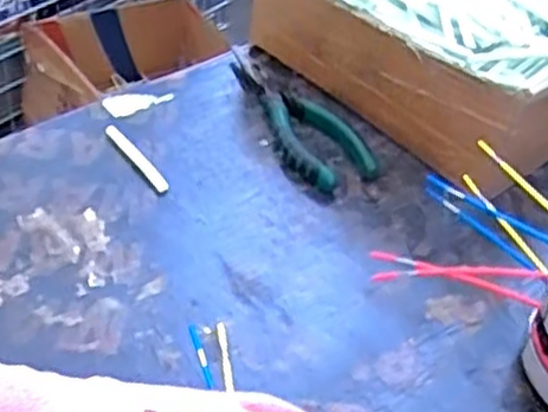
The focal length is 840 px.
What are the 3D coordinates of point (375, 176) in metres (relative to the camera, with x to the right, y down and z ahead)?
(0.067, -0.019, 0.550)

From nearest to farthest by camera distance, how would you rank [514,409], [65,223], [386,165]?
[514,409] → [65,223] → [386,165]

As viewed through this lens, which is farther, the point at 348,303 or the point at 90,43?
the point at 90,43

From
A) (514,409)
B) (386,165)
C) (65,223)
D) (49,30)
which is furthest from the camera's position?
(49,30)

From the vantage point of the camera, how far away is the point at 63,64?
3.868 feet

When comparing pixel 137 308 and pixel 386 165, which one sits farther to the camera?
pixel 386 165

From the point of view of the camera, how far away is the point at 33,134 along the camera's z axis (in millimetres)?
539

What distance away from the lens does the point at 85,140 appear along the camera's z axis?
54.8cm

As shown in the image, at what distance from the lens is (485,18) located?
524 millimetres

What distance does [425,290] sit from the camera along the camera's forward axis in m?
0.48

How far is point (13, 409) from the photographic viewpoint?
0.30m

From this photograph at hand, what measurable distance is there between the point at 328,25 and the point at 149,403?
0.33 meters

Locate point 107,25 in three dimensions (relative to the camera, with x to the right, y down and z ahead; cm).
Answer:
(-23.7, -25.7, 118.9)

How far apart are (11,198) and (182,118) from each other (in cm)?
13.0

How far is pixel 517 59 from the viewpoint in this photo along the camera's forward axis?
54.9 centimetres

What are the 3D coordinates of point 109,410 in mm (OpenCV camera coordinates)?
(-59, 73, 314)

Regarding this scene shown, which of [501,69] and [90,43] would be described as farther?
[90,43]

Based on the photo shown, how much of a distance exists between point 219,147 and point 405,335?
7.14 inches

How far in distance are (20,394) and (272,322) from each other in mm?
178

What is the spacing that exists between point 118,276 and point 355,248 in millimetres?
138

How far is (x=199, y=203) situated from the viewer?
520 millimetres

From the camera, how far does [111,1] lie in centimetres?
125.3

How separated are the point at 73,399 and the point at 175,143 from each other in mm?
270
